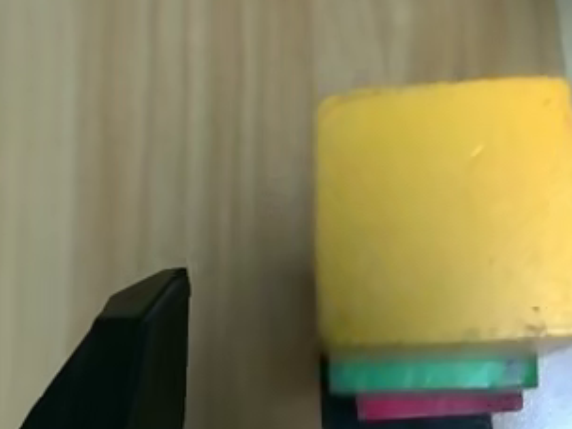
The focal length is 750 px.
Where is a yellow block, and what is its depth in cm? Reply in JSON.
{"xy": [450, 241], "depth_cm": 13.5}
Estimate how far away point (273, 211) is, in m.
0.23
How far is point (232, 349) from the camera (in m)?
0.22
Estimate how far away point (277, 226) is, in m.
0.23
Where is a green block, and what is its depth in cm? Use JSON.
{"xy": [522, 379], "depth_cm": 15.1}
